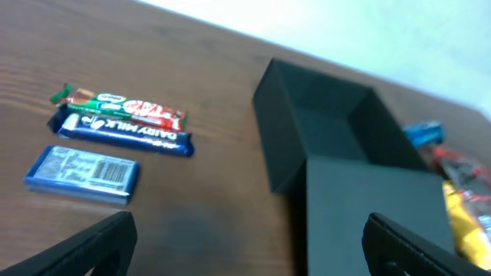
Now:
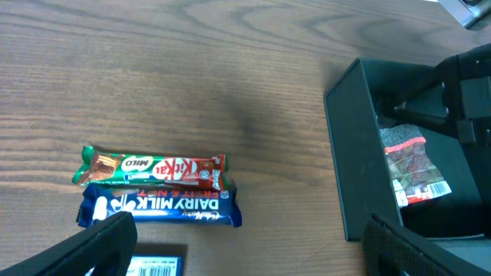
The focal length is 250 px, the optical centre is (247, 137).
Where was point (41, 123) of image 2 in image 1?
[28, 67]
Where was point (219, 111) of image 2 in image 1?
[182, 89]
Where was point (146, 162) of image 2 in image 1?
[119, 98]
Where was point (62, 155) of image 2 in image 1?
[42, 89]
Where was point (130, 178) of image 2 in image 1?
[102, 107]
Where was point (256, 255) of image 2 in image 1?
[203, 183]
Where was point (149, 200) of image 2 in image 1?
[116, 123]
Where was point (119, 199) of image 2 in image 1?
[90, 117]
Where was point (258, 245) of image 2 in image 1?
[205, 177]
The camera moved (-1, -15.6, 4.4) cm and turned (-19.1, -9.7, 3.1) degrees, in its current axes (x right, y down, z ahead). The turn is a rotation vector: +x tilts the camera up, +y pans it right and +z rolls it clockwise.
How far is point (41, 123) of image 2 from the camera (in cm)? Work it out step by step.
In image 1: (28, 67)
Lens distortion: small
Without the rotation = (28, 67) rotated by (19.1, 9.7, -3.1) degrees = (64, -7)
Parallax in y = -7 - 123 = -130 px
Pixels from centre = -7 - 137 = -144 px
Depth = (focal length · move down - pixels from centre · move ahead) / parallax = (250 · (-15.6) - (-144) · 4.4) / (-130) = (-3900 - (-633.6)) / (-130) = -3266.4 / (-130) = 25.1 cm
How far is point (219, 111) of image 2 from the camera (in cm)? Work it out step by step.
In image 1: (182, 89)
Lens distortion: small
Without the rotation = (182, 89) rotated by (19.1, 9.7, -3.1) degrees = (216, -1)
Parallax in y = -1 - 111 = -112 px
Pixels from centre = -1 - 137 = -138 px
Depth = (focal length · move down - pixels from centre · move ahead) / parallax = (250 · (-15.6) - (-138) · 4.4) / (-112) = (-3900 - (-607.2)) / (-112) = -3292.8 / (-112) = 29.4 cm
